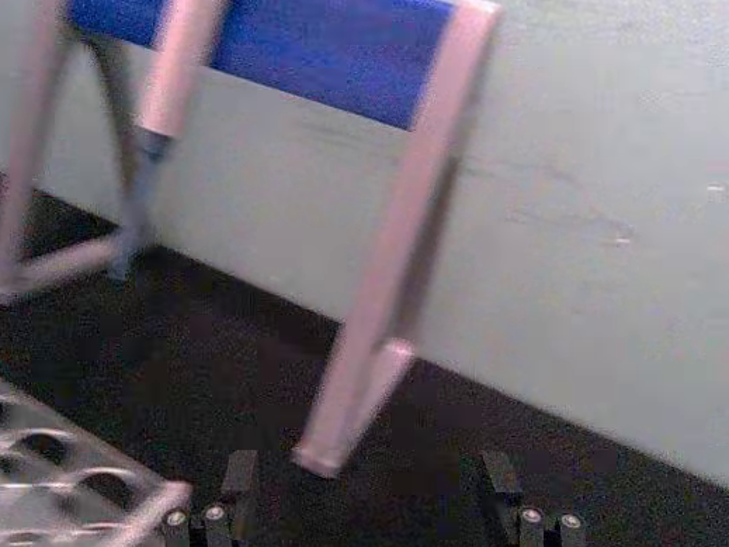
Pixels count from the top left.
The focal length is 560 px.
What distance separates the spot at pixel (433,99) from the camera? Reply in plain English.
That's 11.4 inches.
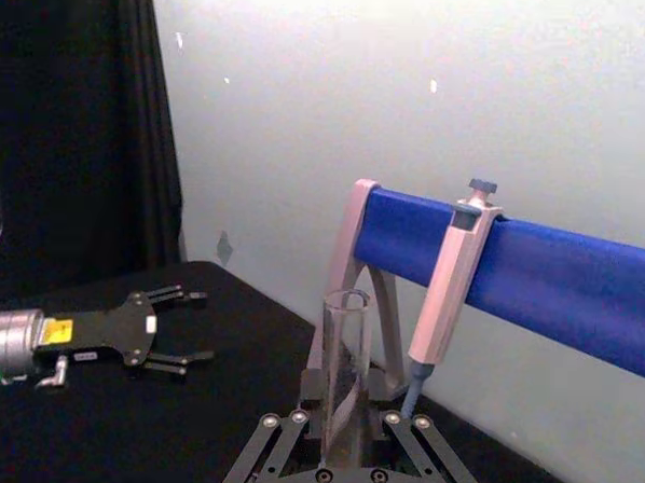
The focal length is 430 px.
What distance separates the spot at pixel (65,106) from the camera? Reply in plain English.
That's 33.3 inches.
